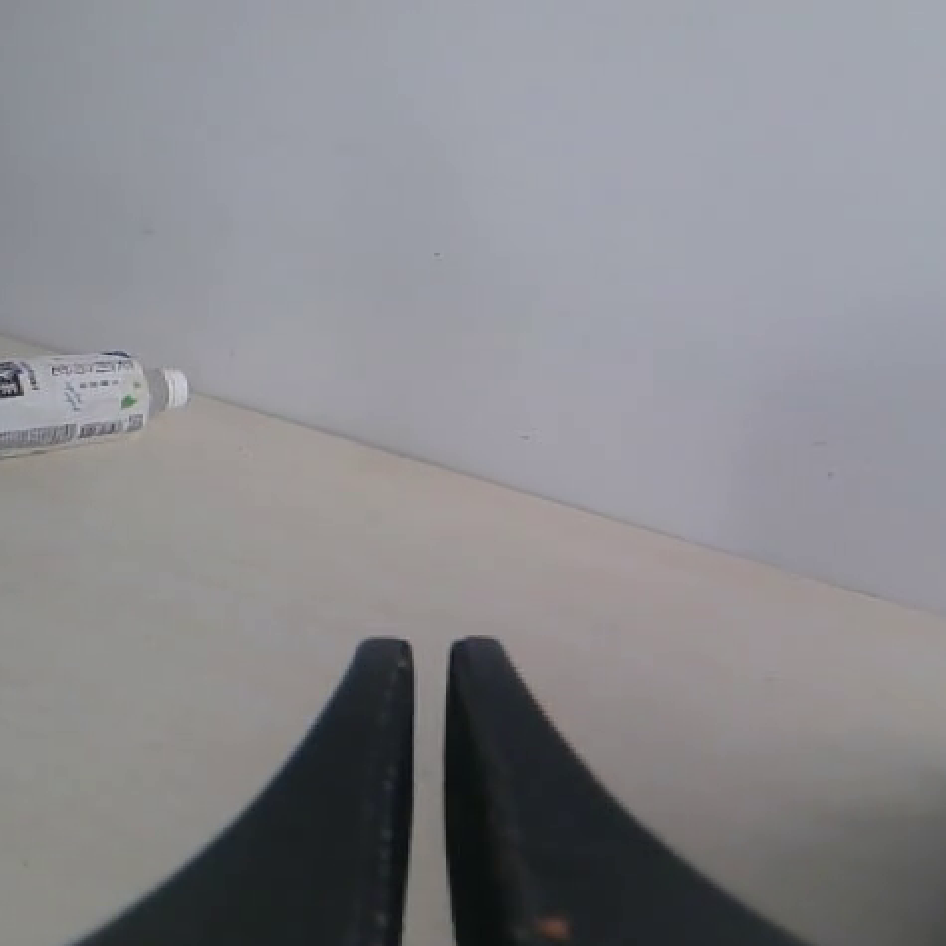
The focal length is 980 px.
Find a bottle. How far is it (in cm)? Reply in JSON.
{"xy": [18, 407], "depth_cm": 63.8}
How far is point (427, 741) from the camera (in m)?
0.490
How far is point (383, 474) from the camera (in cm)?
73.3
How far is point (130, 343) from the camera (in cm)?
79.2
